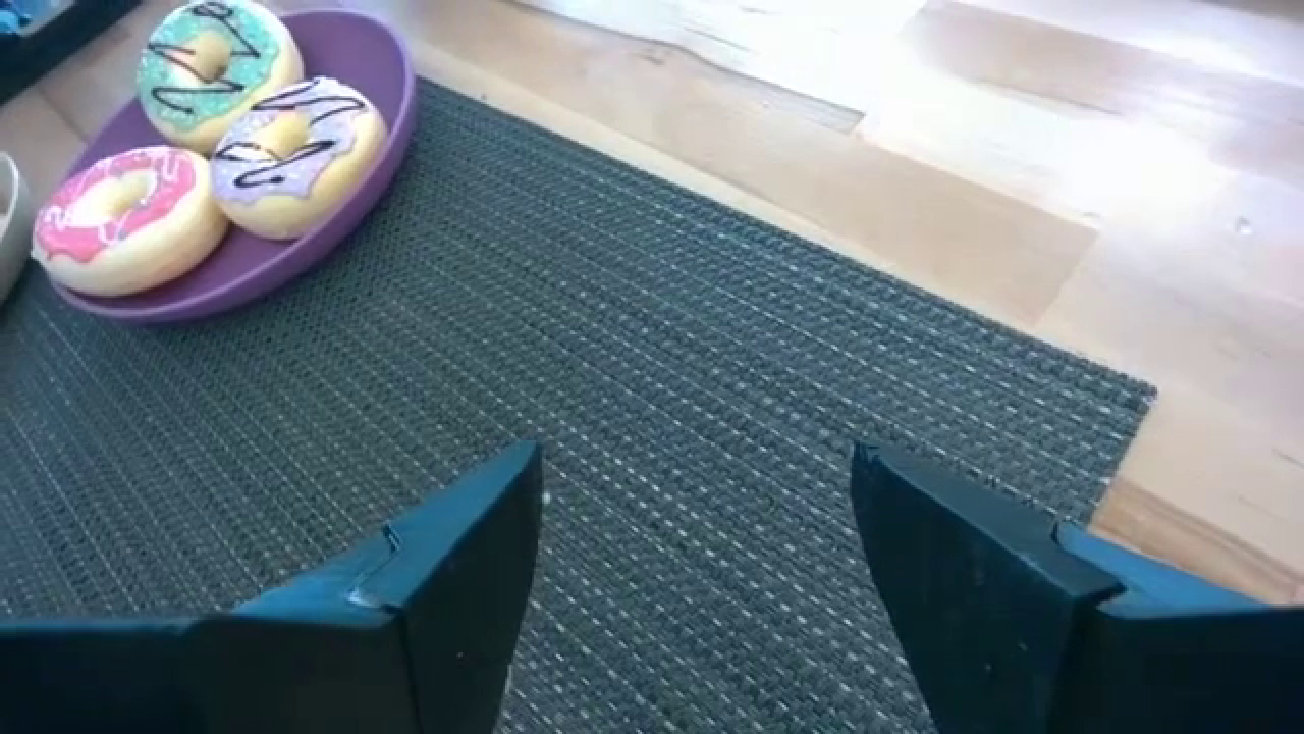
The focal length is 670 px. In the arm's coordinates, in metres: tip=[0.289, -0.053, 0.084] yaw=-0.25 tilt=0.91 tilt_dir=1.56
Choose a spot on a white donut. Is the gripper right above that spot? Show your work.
White donut: at (129, 231)
Spot straight below the gripper: (783, 592)
Gap right in the image ≈ -0.262 m
Gap up in the image ≈ 0.156 m
Image right, in the arm's axes = (cos(yaw), sin(yaw)) = (cos(-0.25), sin(-0.25)) = (0.969, -0.247)
Image up, in the arm's axes = (-sin(yaw), cos(yaw)) = (0.247, 0.969)
Move = gap right × image right + gap up × image up = -0.262 × (0.969, -0.247) + 0.156 × (0.247, 0.969) = (-0.215, 0.216) m
Goal = tip + move = (0.289, -0.053) + (-0.215, 0.216) = (0.074, 0.163) m
Distance to move = √((-0.215)² + 0.216²) = 0.305 m
Lined up (within 0.02 m)? 0.305 ≥ 0.02, so no
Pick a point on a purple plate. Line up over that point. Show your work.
Purple plate: at (355, 51)
Spot straight below the gripper: (783, 592)
Gap right in the image ≈ -0.198 m
Gap up in the image ≈ 0.288 m
Image right, in the arm's axes = (cos(yaw), sin(yaw)) = (cos(-0.25), sin(-0.25)) = (0.969, -0.247)
Image up, in the arm's axes = (-sin(yaw), cos(yaw)) = (0.247, 0.969)
Move = gap right × image right + gap up × image up = -0.198 × (0.969, -0.247) + 0.288 × (0.247, 0.969) = (-0.121, 0.328) m
Goal = tip + move = (0.289, -0.053) + (-0.121, 0.328) = (0.168, 0.275) m
Distance to move = √((-0.121)² + 0.328²) = 0.350 m
Already lined up (within 0.02 m)? 0.350 ≥ 0.02, so no
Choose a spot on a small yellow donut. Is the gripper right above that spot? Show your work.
Small yellow donut: at (296, 153)
Spot straight below the gripper: (783, 592)
Gap right in the image ≈ -0.190 m
Gap up in the image ≈ 0.189 m
Image right, in the arm's axes = (cos(yaw), sin(yaw)) = (cos(-0.25), sin(-0.25)) = (0.969, -0.247)
Image up, in the arm's axes = (-sin(yaw), cos(yaw)) = (0.247, 0.969)
Move = gap right × image right + gap up × image up = -0.190 × (0.969, -0.247) + 0.189 × (0.247, 0.969) = (-0.137, 0.230) m
Goal = tip + move = (0.289, -0.053) + (-0.137, 0.230) = (0.152, 0.177) m
Distance to move = √((-0.137)² + 0.230²) = 0.268 m
Lined up (within 0.02 m)? 0.268 ≥ 0.02, so no
